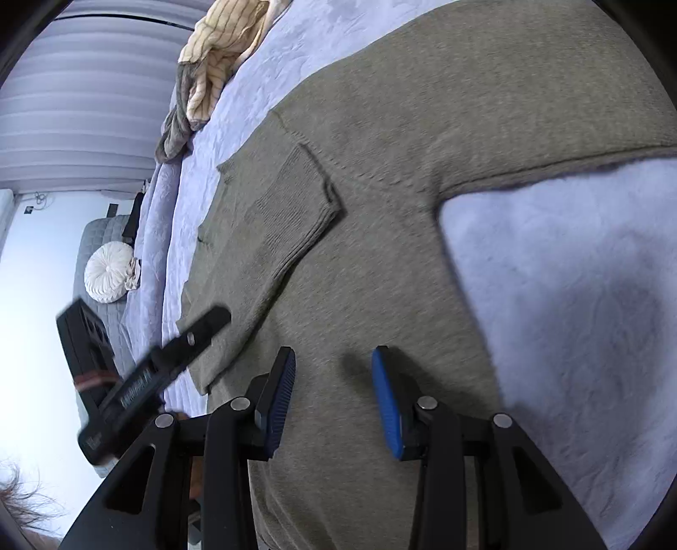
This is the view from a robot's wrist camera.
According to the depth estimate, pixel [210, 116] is thirty-nine centimetres from the camera.
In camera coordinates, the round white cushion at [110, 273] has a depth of one hundred four centimetres.
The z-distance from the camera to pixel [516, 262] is nine centimetres.
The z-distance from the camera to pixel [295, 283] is eighteen centimetres.
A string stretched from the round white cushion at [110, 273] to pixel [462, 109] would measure one hundred sixty centimetres.
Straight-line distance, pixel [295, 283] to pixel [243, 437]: twelve centimetres.
